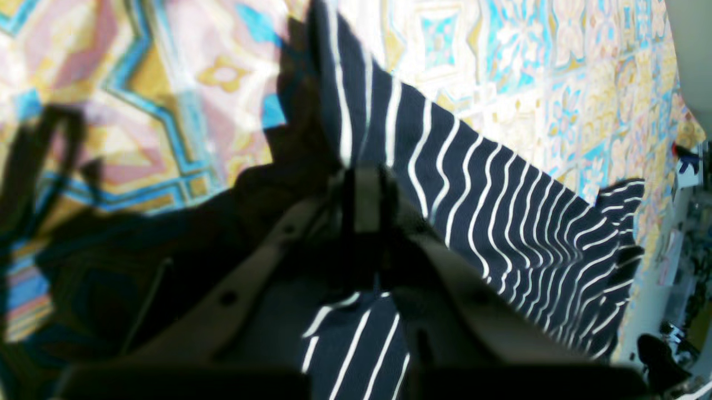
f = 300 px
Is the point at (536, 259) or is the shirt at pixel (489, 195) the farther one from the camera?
The point at (536, 259)
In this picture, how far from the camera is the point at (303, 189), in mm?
~133 mm
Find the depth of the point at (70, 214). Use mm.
~91 mm
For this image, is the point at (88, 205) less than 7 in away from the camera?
Yes
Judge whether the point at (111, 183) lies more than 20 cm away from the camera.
No
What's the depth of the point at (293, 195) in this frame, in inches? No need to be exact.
~5 in
